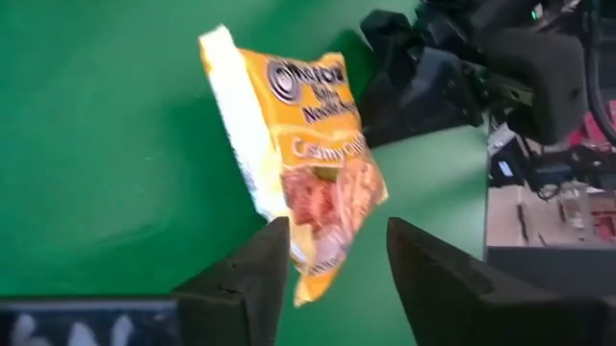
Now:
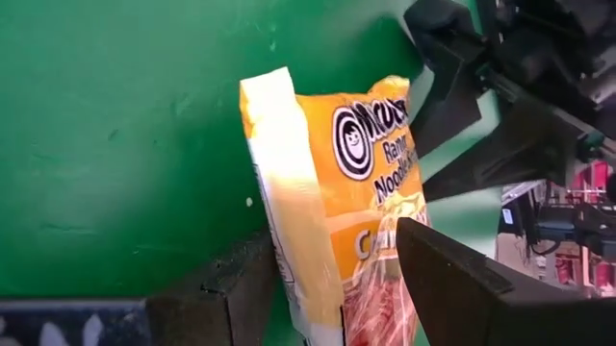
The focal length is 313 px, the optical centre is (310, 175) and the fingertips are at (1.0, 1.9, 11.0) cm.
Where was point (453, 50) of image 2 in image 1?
[388, 36]
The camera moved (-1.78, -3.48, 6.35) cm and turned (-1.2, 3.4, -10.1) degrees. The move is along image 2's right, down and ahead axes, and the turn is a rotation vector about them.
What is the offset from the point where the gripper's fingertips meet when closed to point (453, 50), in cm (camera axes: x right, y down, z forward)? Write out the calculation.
In image 1: (388, 36)
Lens distortion: small
Corrected for the turn = (388, 36) rotated by (1.2, -3.4, 10.1) degrees = (393, 44)
Shift in x = 393 - 453 = -60 px
Pixels from centre = 393 - 310 = 83 px
Depth = (focal length * move right - pixels from centre * move ahead) / shift = (313 * (-1.78) - 83 * 6.35) / (-60) = (-557.14 - 527.05) / (-60) = -1084.19 / (-60) = 18.1 cm
Right of the camera = (x - centre x) * depth / focal length = (453 - 310) * 18.1 / 313 = 8.3 cm
Down from the camera = (y - centre y) * depth / focal length = (50 - 175) * 18.1 / 313 = -7.2 cm
Offset = (right, down, depth) - fingertips = (8.3, -7.2, 18.1) - (1.0, 1.9, 11.0) = (7.3, -9.1, 7.1) cm
Is that point where the fingertips would close? no
